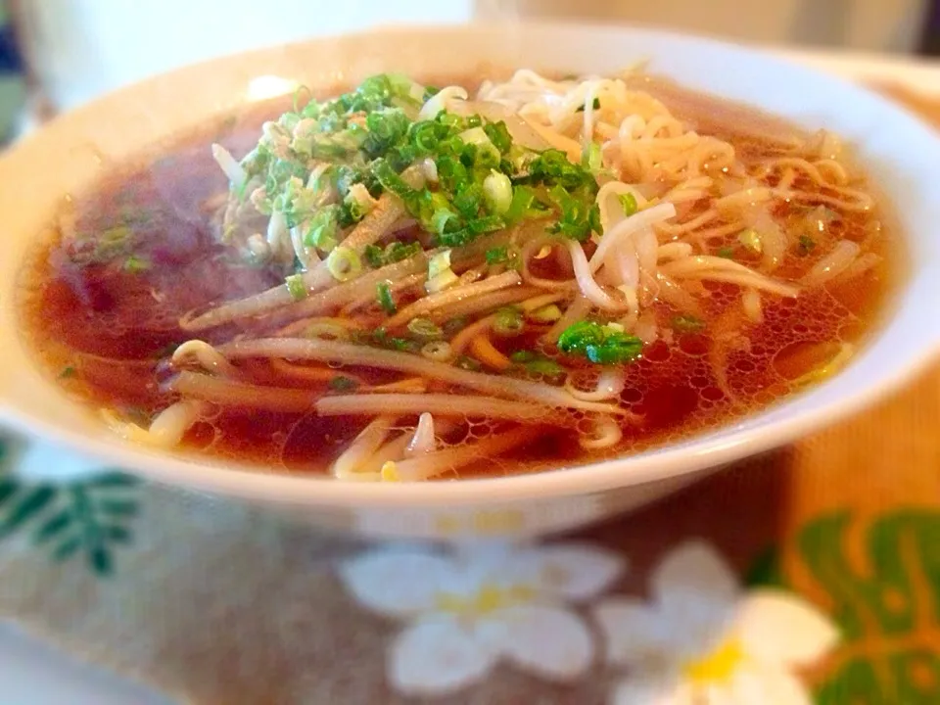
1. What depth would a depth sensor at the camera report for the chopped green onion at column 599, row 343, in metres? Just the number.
0.278
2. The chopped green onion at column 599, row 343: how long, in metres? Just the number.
0.017
